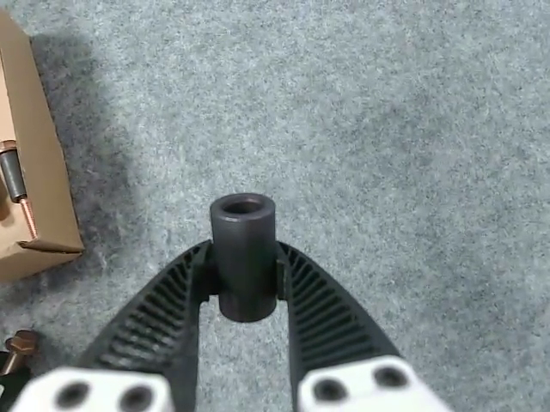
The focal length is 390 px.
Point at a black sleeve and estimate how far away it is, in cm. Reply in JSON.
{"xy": [242, 233], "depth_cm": 11.8}
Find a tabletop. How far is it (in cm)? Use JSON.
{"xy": [412, 129], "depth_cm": 27.4}
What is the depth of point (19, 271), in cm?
24.4
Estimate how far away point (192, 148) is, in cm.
28.0
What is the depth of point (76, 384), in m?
0.076
